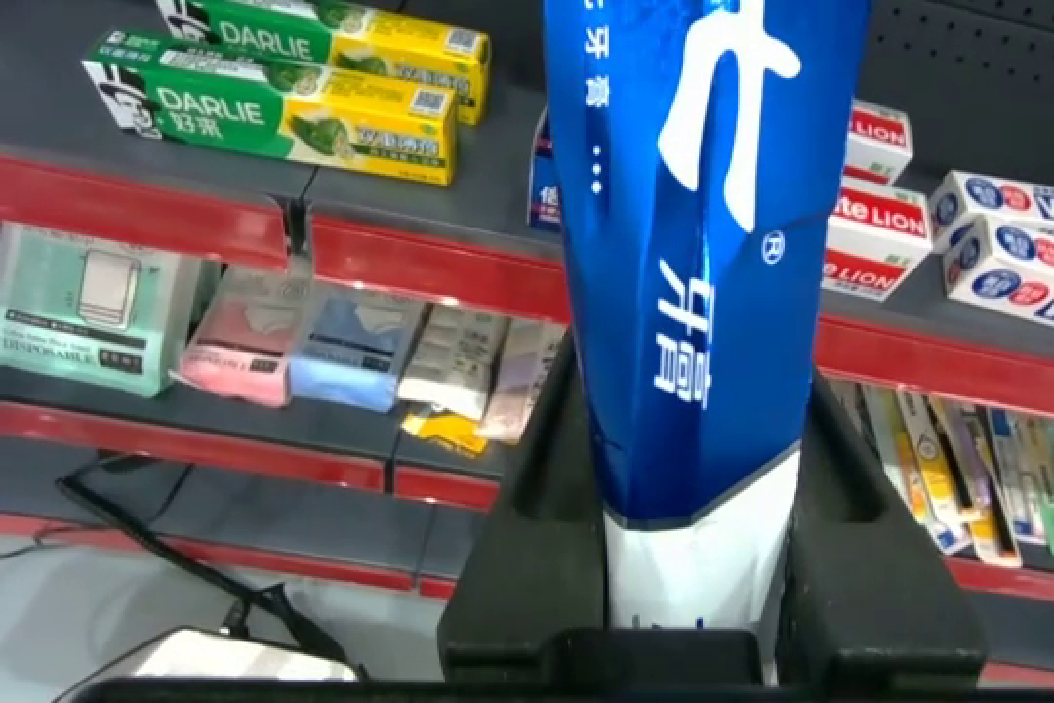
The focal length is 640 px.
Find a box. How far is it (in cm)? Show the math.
Location: (188, 94)
Opposite edges: (262, 154), (278, 62)
Apparent size = √((278 - 262)² + (154 - 62)²) = 93 px
Real size ≈ 5.2 cm
Distance from the camera = focal length · real size / apparent size = 640 · 5.2 / 93 = 35.8 cm
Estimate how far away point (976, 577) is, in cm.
77.1
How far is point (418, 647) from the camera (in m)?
1.052
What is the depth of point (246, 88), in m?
0.345
